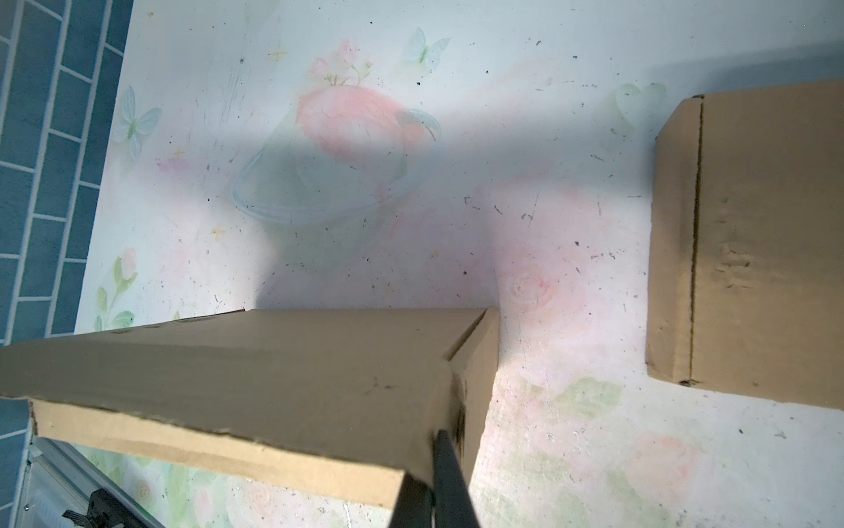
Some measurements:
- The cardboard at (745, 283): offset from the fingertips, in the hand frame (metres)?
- That's 0.18m right, 0.01m up and 0.08m forward.
